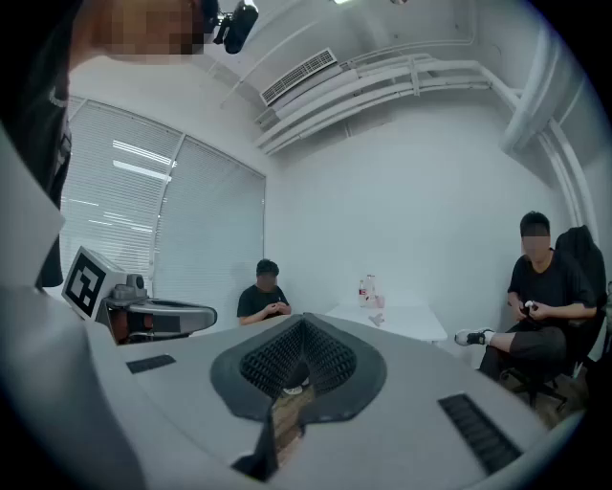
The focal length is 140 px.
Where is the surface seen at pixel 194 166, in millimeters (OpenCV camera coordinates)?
(-1039, -734, 1075)

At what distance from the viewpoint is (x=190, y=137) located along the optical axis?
1.008m

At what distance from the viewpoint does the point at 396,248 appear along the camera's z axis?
3.713 ft

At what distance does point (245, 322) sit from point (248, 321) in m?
0.044

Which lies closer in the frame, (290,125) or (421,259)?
(421,259)

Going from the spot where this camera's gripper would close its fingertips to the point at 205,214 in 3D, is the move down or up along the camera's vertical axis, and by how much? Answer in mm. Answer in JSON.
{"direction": "up", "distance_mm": 317}

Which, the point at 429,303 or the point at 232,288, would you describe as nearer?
the point at 429,303

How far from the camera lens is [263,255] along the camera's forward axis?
1.667 m

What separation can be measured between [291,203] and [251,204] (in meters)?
0.519

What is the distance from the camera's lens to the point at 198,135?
1081 millimetres

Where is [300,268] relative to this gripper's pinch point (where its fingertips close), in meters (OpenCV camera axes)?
(-0.038, 0.236, 1.561)

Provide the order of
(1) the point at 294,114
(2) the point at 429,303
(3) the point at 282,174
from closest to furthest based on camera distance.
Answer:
(2) the point at 429,303 → (1) the point at 294,114 → (3) the point at 282,174

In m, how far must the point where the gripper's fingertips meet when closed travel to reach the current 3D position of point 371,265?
1.296

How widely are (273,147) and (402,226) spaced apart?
1843 millimetres

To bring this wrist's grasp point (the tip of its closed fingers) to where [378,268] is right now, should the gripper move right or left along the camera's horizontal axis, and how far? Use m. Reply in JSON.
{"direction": "right", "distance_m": 0.665}

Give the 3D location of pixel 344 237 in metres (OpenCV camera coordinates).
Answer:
(0.402, -0.059, 1.415)

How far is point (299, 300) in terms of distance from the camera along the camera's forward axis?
1.626 metres

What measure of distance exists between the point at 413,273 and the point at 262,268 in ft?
4.315

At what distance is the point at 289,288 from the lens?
5.662 ft

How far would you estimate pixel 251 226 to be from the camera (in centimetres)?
157.1

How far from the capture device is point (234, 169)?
1.442m

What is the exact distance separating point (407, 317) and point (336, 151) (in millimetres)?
1835

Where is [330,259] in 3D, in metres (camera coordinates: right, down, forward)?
(0.267, 0.167, 1.474)

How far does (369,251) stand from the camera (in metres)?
1.263

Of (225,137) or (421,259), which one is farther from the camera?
(225,137)

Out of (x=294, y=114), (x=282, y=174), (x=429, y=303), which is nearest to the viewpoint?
(x=429, y=303)

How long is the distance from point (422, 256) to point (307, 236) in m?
1.165
